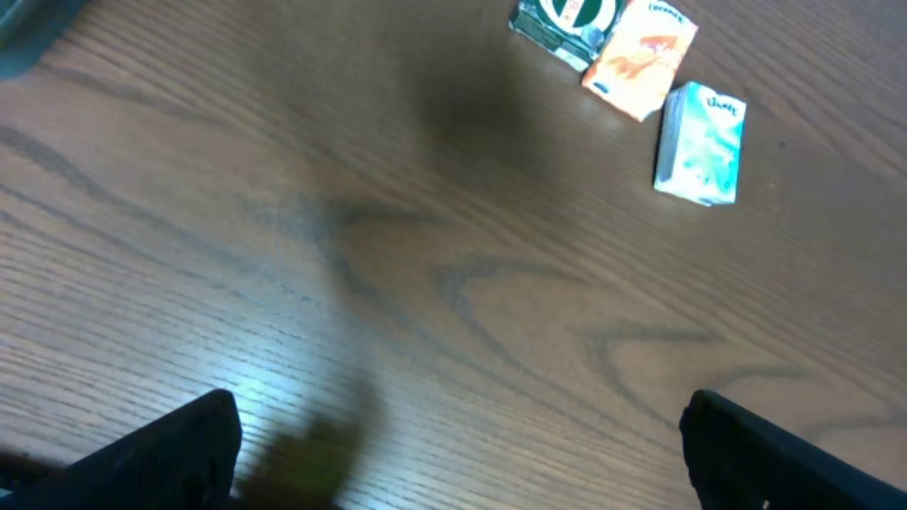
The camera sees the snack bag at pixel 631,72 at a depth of 30.0 cm.
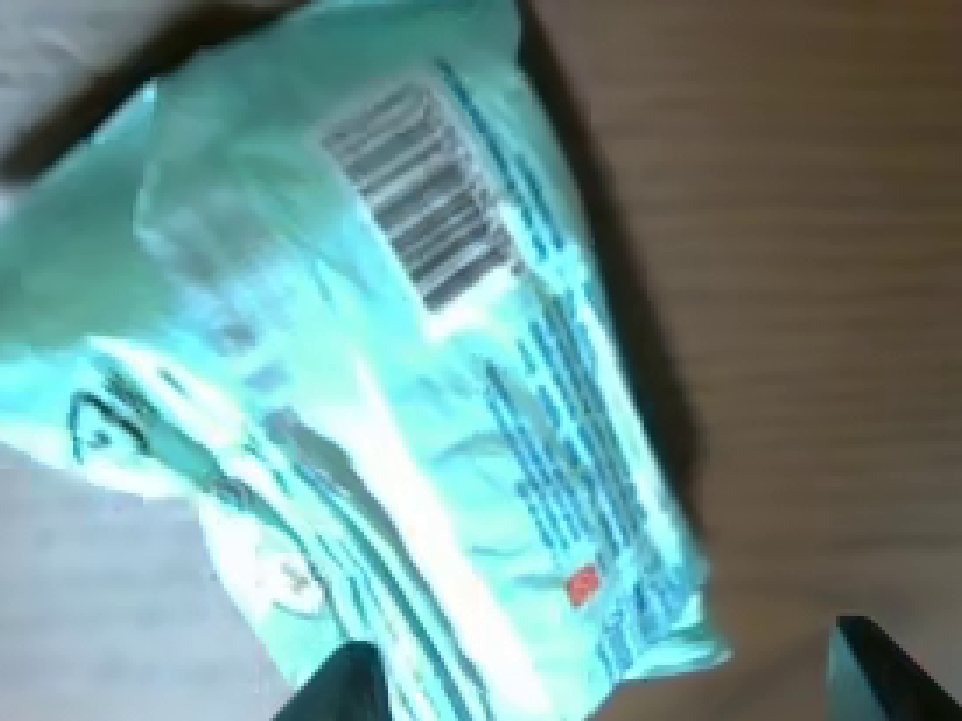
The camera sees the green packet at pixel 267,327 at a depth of 12.5 cm.
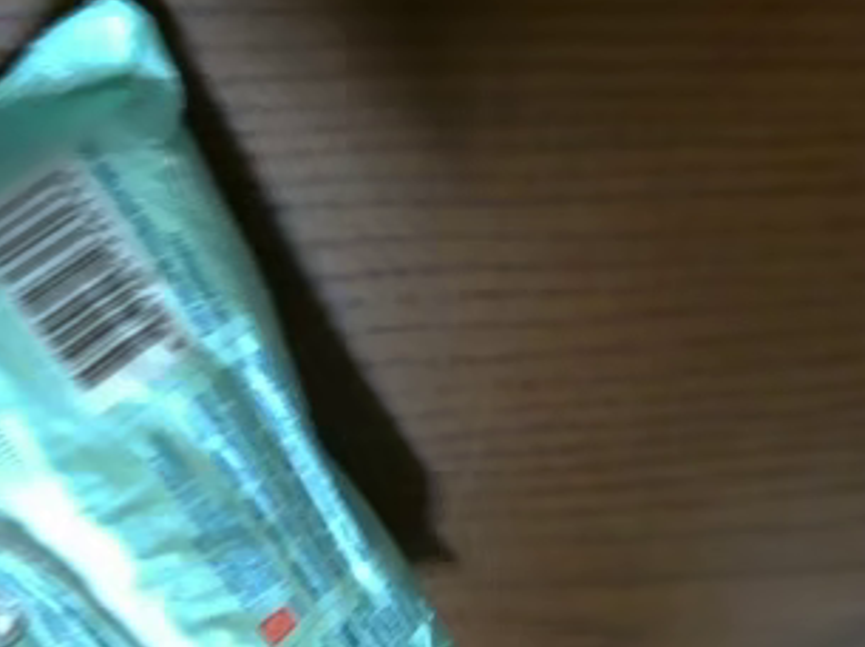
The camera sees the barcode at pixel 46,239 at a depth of 10.6 cm.
